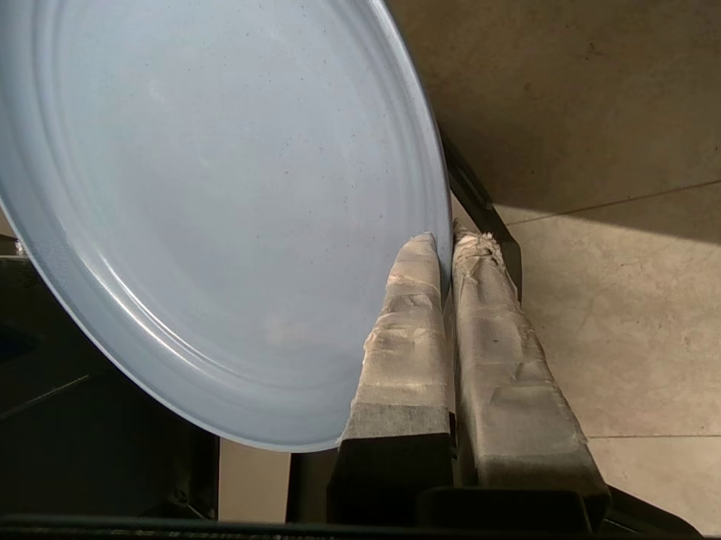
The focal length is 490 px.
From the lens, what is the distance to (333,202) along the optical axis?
15.9cm

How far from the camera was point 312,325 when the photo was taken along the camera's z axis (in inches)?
7.56

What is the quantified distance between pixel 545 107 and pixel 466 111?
10.1 centimetres

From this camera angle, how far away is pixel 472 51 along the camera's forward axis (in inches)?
23.52

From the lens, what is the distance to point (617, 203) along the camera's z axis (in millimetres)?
570

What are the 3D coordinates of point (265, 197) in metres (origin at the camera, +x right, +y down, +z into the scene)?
(-0.033, -0.025, 0.173)

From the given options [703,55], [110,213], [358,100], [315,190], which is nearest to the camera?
[358,100]

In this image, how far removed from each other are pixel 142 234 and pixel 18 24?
82 millimetres

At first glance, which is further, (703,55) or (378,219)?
(703,55)

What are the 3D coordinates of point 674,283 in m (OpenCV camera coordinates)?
(0.388, 0.017, 0.568)

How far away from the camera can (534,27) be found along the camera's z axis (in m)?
0.554

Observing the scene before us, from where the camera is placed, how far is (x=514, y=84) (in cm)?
58.6

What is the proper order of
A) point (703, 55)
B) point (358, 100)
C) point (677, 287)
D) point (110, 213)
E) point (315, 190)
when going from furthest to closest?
1. point (677, 287)
2. point (703, 55)
3. point (110, 213)
4. point (315, 190)
5. point (358, 100)

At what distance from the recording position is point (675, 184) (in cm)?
53.4

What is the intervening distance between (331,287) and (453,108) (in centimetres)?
52.1

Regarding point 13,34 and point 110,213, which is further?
point 110,213

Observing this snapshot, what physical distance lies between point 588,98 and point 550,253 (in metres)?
0.198

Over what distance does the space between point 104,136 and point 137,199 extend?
0.026m

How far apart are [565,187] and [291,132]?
527 mm

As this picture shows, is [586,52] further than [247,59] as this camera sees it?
Yes

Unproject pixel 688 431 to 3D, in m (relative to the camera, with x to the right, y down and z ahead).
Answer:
(0.445, 0.220, 0.619)

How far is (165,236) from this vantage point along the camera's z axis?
21.0cm

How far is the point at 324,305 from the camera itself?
18.4 cm
